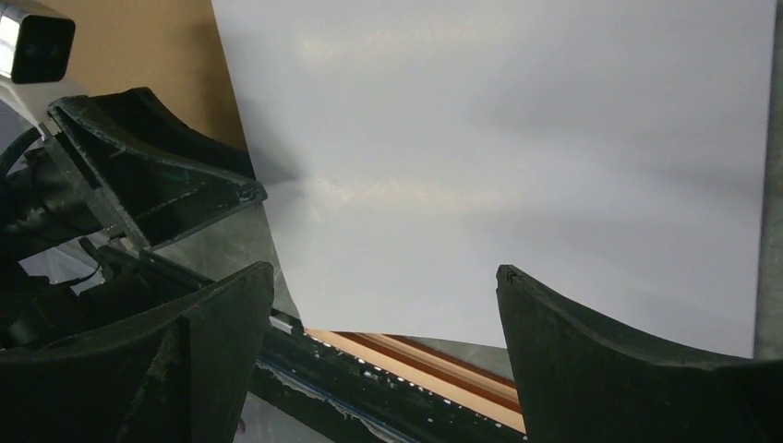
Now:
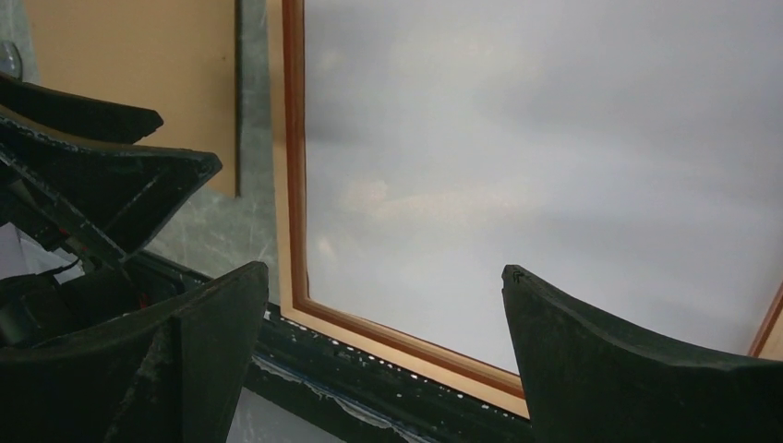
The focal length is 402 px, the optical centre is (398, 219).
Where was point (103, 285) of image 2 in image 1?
[122, 294]
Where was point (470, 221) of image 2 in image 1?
[515, 239]
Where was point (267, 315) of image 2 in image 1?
[288, 329]
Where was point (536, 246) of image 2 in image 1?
[591, 269]
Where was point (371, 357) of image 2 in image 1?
[400, 379]
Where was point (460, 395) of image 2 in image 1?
[498, 424]
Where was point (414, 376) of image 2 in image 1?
[447, 401]
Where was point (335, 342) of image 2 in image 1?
[361, 361]
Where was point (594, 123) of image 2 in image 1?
[668, 131]
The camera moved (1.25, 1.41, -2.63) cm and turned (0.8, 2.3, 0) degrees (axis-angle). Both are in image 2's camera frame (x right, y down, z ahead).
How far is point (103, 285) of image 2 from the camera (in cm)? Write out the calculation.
Same point in image 1: (122, 294)
Lens distortion: small
Without the rotation = (122, 294) rotated by (-0.8, -2.3, 0) degrees = (97, 302)
Disparity in y = 302 - 285 = 17 px
Pixels from centre = 302 - 219 = 83 px
Depth = (focal length × move down - pixels from centre × move ahead) / disparity = (402 × 1.41 - 83 × (-2.63)) / 17 = (566.82 - (-218.29)) / 17 = 785.11 / 17 = 46.2 cm
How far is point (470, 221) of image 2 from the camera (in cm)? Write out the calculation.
Same point in image 1: (515, 239)
Lens distortion: small
Without the rotation = (515, 239) rotated by (-0.8, -2.3, 0) degrees = (498, 244)
Disparity in x = 498 - 470 = 28 px
Pixels from centre = 498 - 398 = 100 px
Depth = (focal length × move right - pixels from centre × move ahead) / disparity = (402 × 1.25 - 100 × (-2.63)) / 28 = (502.5 - (-263)) / 28 = 765.5 / 28 = 27.3 cm
